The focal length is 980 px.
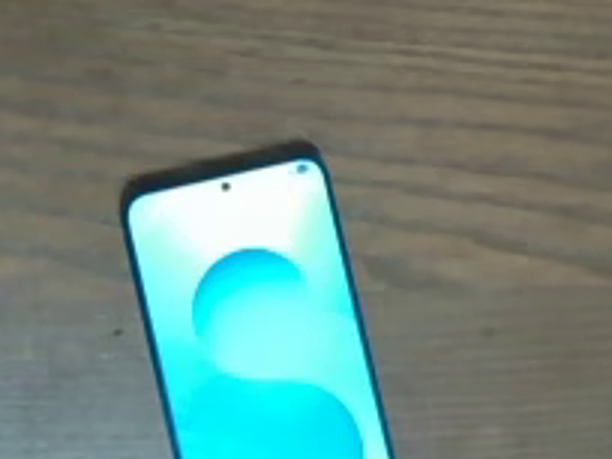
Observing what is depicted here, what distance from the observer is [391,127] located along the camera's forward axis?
368mm

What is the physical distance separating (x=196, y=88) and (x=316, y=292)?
0.084 metres

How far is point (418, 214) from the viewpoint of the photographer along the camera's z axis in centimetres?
37.0

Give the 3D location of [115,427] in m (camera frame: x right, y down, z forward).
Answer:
(-0.065, 0.067, 0.336)

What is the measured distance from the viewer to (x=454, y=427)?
0.372 meters

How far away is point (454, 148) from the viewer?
14.77 inches

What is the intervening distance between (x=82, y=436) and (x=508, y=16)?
8.82 inches

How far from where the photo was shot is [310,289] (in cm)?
34.7

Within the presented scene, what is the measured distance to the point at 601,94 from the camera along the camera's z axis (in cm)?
39.5

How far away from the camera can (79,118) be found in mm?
334

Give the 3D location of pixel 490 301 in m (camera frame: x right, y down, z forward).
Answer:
(0.069, 0.026, 0.378)

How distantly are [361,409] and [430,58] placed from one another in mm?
133

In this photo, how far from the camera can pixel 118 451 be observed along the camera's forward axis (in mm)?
336

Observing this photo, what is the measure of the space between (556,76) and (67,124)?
19.2 centimetres

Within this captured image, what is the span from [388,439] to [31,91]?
175mm

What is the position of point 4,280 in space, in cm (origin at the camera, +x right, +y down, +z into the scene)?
(-10.2, 1.7, 32.6)

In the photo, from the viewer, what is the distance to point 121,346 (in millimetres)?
337
